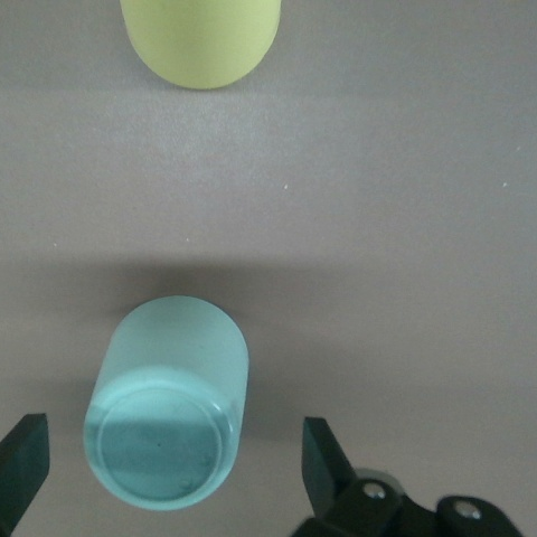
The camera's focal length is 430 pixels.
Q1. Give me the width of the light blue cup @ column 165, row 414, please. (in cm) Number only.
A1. 6

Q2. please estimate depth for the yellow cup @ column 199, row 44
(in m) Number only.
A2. 0.17

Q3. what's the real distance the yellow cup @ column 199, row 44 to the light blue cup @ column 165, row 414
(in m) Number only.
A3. 0.14

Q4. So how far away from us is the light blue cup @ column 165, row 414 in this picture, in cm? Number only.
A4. 15

